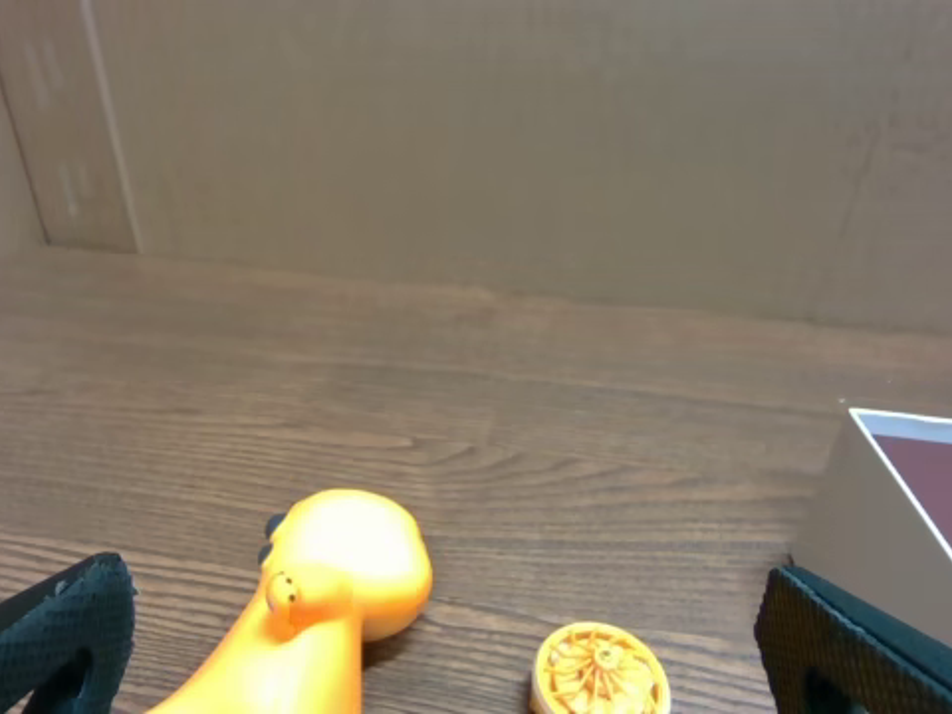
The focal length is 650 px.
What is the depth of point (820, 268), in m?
0.562
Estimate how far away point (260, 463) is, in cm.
38.4
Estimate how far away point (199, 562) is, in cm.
31.6
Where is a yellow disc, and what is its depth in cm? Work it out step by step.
Location: (595, 667)
Endpoints: (534, 668), (661, 668)
Apparent size = 661 - 534 = 127 px
Physical size ≈ 5.0 cm
Depth = focal length * physical size / apparent size = 650 * 5.0 / 127 = 25.6 cm
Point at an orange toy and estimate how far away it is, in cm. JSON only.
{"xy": [344, 584], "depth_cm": 23.2}
